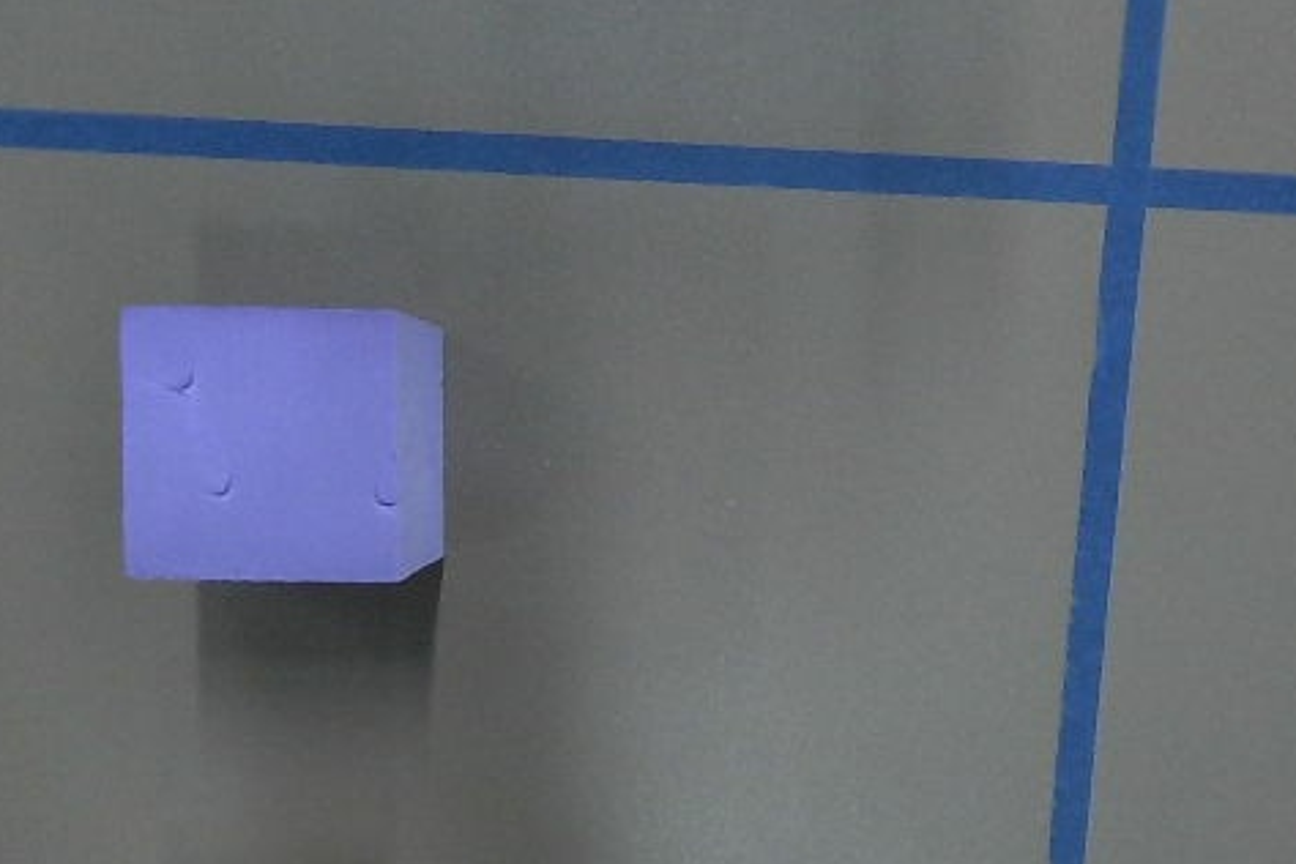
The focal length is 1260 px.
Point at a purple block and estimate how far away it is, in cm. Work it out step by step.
Position in the image: (282, 427)
Edges: (124, 444), (441, 444)
Size in the image = 441 - 124 = 317 px
Physical size: about 7.4 cm
Distance from the camera = focal length * physical size / size in the image = 1260 * 7.4 / 317 = 29.4 cm
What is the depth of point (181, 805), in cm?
34.8
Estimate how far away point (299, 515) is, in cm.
27.9
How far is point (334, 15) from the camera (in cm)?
32.7
